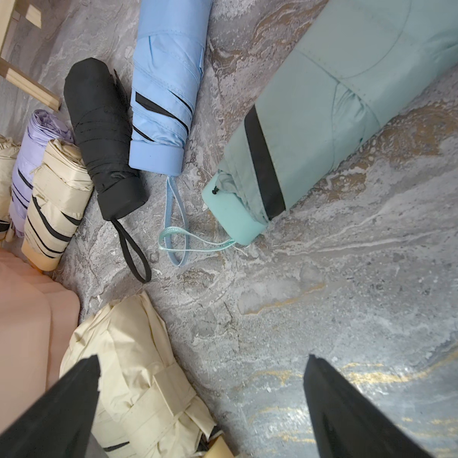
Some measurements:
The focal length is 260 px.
Aligning the claw with the black umbrella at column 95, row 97 in the gripper's own frame takes 4 in to the left and 3 in up.
Relative to the camera, the black umbrella sits at a depth of 10 in.
